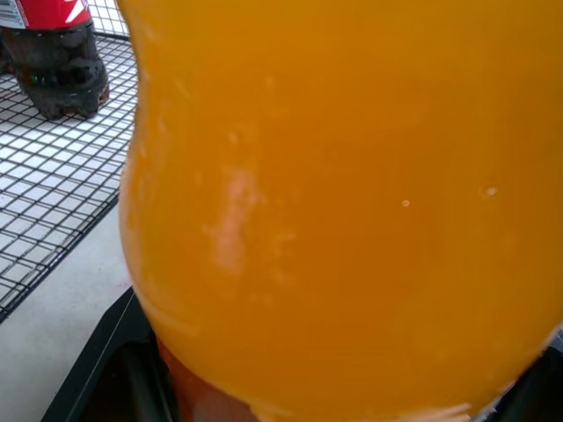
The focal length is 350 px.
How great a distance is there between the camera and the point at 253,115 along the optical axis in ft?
0.160

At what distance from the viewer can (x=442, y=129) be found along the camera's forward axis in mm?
47

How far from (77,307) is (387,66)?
17.3 cm

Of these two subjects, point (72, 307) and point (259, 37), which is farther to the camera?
point (72, 307)

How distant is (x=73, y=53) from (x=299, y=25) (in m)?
0.260

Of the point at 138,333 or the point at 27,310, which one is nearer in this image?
the point at 138,333

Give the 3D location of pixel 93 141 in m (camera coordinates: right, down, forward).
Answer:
(-0.140, -0.053, 0.259)

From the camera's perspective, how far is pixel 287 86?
1.85 inches

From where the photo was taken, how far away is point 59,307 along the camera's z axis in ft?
0.532

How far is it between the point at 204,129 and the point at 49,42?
245 mm

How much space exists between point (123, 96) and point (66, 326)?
0.731 ft

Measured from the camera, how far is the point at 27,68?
9.10 inches

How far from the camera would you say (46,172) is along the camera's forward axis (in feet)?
0.756

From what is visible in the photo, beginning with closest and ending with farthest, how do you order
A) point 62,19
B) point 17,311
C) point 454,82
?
point 454,82
point 17,311
point 62,19

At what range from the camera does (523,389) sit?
64 millimetres

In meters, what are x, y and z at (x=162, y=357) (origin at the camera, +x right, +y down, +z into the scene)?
(-0.023, 0.028, 0.066)

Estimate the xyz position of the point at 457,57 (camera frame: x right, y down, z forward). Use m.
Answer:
(0.023, -0.020, 0.045)

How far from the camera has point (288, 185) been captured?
0.049 meters

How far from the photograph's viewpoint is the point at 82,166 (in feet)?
0.778

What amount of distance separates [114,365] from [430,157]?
0.206ft

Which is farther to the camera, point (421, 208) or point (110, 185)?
point (110, 185)

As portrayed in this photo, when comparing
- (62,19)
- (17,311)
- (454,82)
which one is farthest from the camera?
(62,19)
